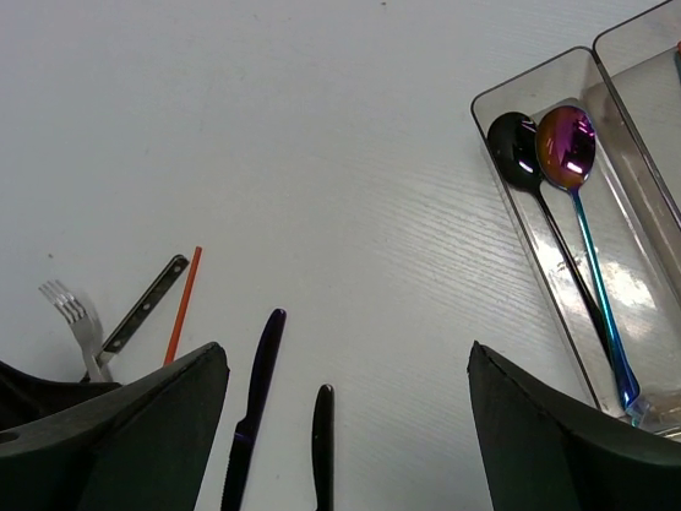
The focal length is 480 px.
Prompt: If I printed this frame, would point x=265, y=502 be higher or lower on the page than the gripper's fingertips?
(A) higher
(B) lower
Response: B

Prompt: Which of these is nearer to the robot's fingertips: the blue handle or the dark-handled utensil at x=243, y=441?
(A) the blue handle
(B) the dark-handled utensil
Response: A

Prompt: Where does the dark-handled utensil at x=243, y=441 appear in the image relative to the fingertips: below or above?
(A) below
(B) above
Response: A

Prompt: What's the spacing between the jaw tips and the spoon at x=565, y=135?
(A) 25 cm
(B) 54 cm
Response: A

